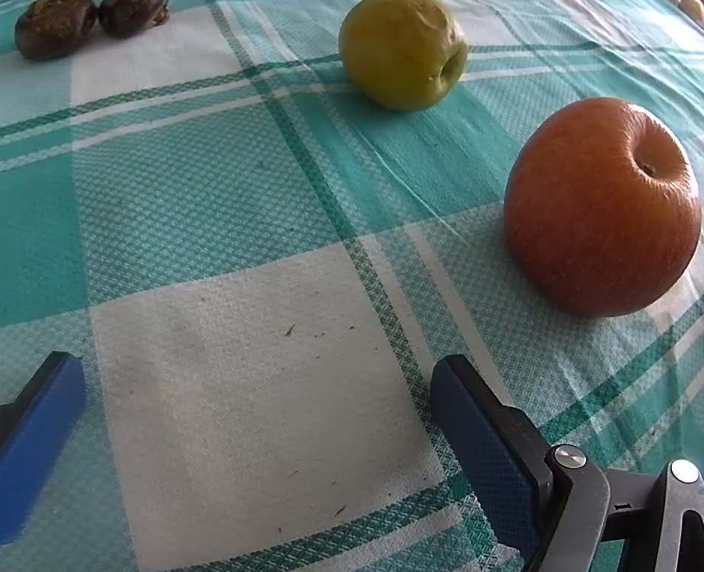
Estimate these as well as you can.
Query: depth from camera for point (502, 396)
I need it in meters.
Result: roughly 0.123m
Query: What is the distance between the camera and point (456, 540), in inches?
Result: roughly 4.0in
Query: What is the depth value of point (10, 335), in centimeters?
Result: roughly 10.5cm
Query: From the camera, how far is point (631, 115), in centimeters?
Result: roughly 11.4cm
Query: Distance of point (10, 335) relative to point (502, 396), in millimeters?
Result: roughly 140mm
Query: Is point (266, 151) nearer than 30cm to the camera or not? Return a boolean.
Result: true
